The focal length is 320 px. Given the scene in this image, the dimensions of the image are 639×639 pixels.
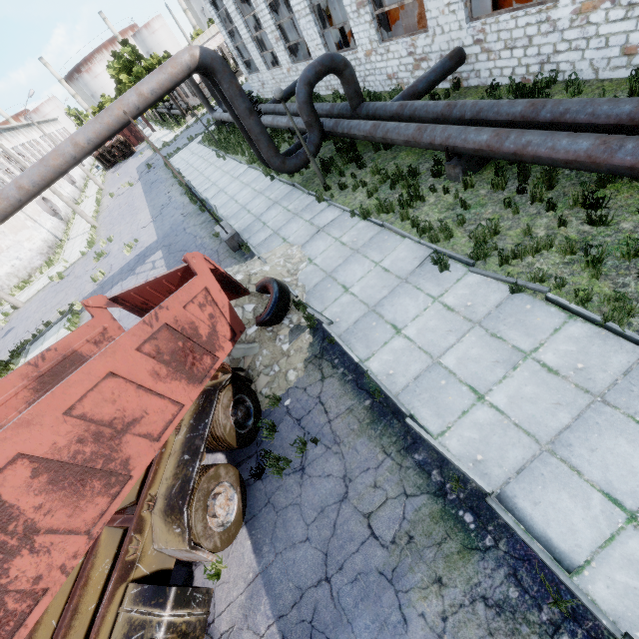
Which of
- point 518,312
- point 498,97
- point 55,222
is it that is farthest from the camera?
point 55,222

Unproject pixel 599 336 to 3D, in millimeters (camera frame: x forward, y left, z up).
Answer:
(4781, -4191, -261)

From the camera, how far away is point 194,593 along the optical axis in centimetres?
417

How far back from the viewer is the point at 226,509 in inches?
208

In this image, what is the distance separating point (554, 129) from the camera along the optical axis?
6.64m

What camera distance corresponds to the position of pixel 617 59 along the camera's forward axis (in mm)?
7793

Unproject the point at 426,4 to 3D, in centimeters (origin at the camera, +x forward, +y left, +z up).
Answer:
(1062, -357, 1047)

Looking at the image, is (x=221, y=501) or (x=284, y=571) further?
(x=221, y=501)

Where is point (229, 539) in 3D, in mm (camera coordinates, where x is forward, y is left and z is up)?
(5188, 1467, -3575)

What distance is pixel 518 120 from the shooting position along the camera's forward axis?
23.3 ft

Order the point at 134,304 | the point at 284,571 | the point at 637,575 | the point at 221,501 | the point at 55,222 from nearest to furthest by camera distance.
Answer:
the point at 637,575 < the point at 284,571 < the point at 221,501 < the point at 134,304 < the point at 55,222

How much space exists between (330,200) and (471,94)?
605 cm

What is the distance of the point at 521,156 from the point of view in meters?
6.45

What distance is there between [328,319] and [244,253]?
19.0 feet

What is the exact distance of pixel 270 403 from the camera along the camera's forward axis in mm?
6875

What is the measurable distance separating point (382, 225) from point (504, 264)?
3.46 m

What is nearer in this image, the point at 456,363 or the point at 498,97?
the point at 456,363

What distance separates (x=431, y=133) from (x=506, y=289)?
15.7 feet

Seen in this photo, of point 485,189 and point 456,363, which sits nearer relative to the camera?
point 456,363

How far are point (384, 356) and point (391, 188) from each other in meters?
5.84

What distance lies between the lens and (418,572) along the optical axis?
4.13m

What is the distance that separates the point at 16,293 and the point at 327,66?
97.6ft

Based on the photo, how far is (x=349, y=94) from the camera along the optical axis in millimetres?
11469
